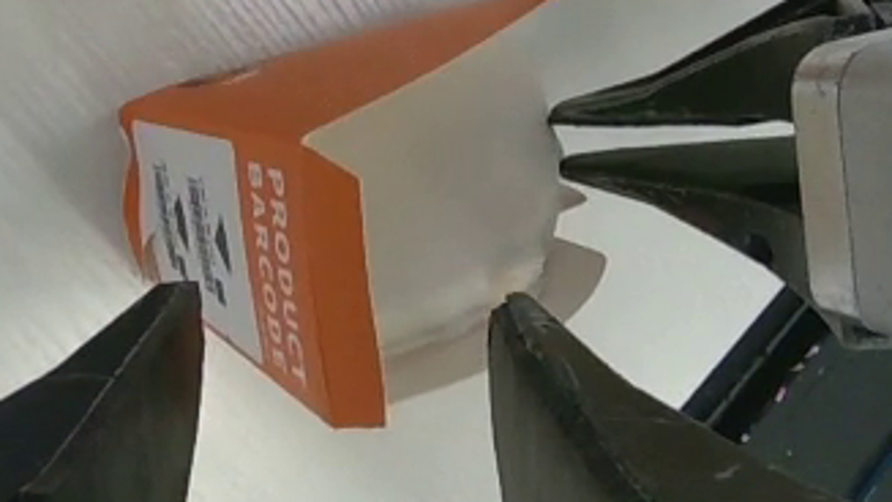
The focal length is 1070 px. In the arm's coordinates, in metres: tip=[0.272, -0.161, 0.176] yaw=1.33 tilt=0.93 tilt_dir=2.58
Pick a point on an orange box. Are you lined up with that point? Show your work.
Orange box: pixel (238, 208)
Where the gripper would land if it went straight down: (271, 299)
Offset right in the image ~ -0.002 m
Offset up in the image ~ 0.015 m
Image right, in the arm's axes = (cos(yaw), sin(yaw)) = (cos(1.33), sin(1.33)) = (0.238, 0.971)
Image up, in the arm's axes = (-sin(yaw), cos(yaw)) = (-0.971, 0.238)
Move = offset right * image right + offset up * image up = -0.002 * (0.238, 0.971) + 0.015 * (-0.971, 0.238) = (-0.015, 0.002) m
New position = tip + move = (0.272, -0.161) + (-0.015, 0.002) = (0.257, -0.159) m
Distance to move = sqrt((-0.015)**2 + 0.002**2) = 0.015 m
Lined up (within 0.02 m)? 0.015 < 0.02, so yes
